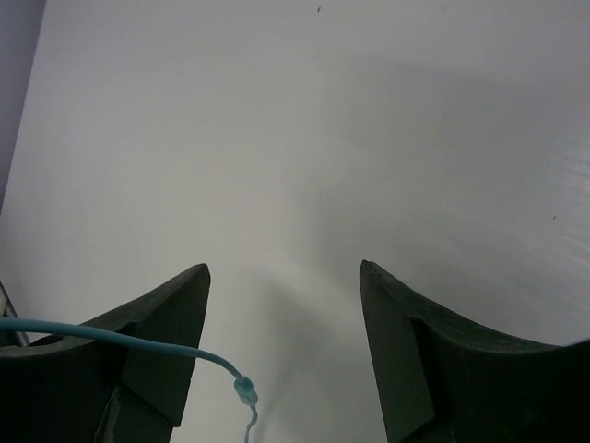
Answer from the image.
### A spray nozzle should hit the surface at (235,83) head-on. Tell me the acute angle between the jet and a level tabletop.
90 degrees

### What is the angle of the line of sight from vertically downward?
38 degrees

